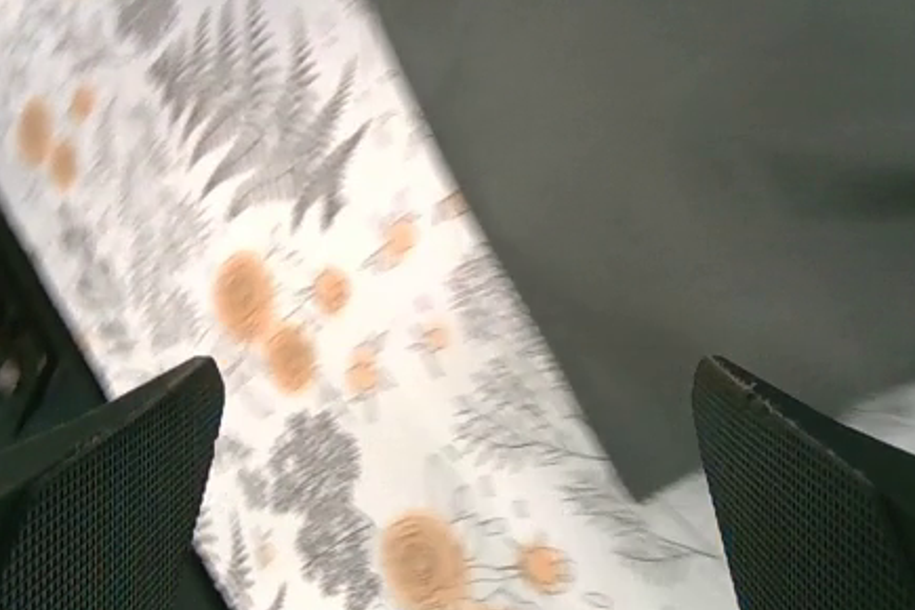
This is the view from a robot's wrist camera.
Prompt: Would the gripper have to move left or right to meet the creased t-shirt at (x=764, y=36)?
Response: right

Prompt: Estimate the distance between the camera and the creased t-shirt. In millimetres, please.
Response: 242

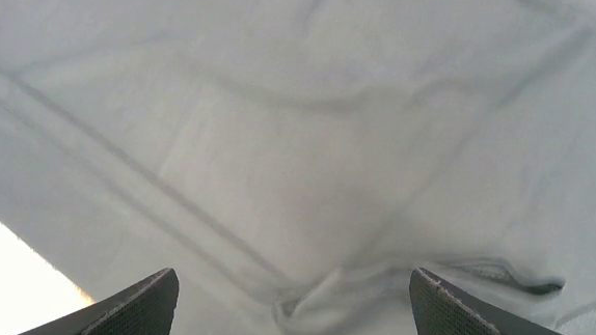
Prompt: Estimate the distance between the camera and the creased t-shirt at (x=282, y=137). In millimetres, please.
Response: 258

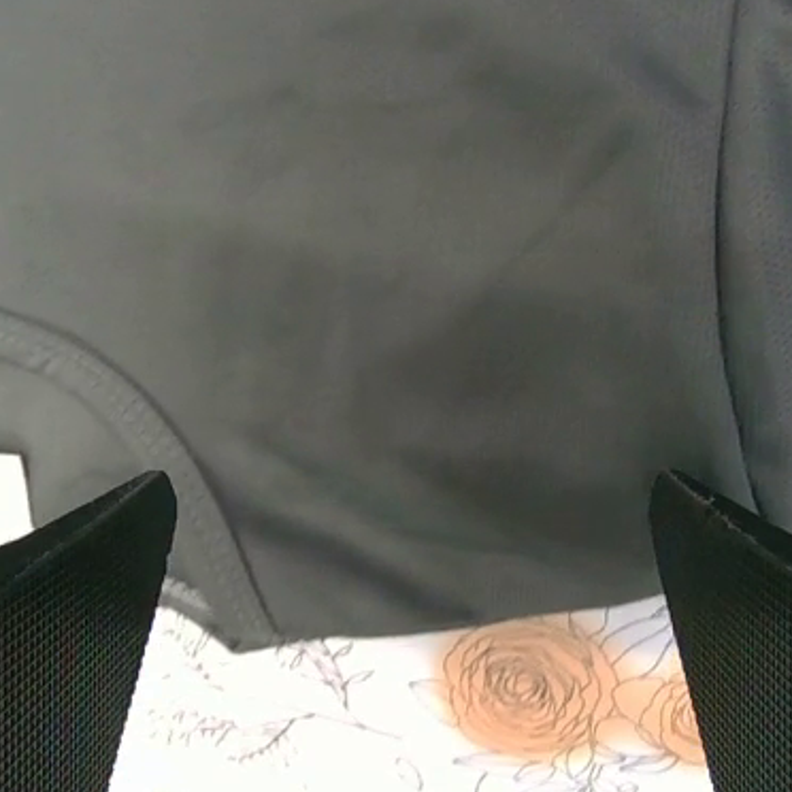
Prompt: Estimate the distance between the camera and the grey cloth at (x=482, y=199). In millimetres, please.
Response: 159

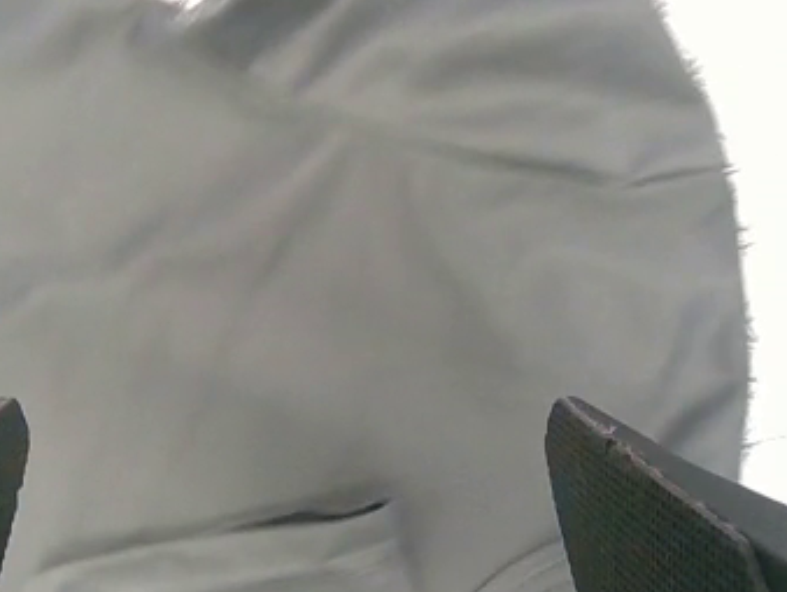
Prompt: Estimate the distance between the camera and the creased t-shirt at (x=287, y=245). In millimetres, please.
Response: 303

